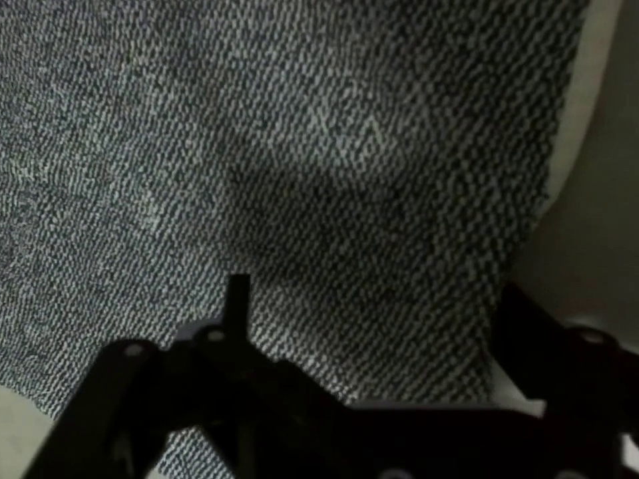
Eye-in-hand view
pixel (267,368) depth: 0.10 m
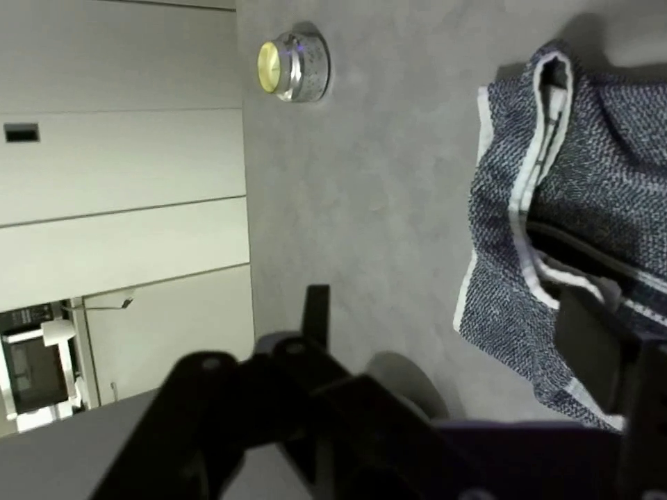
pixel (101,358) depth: 2.12 m
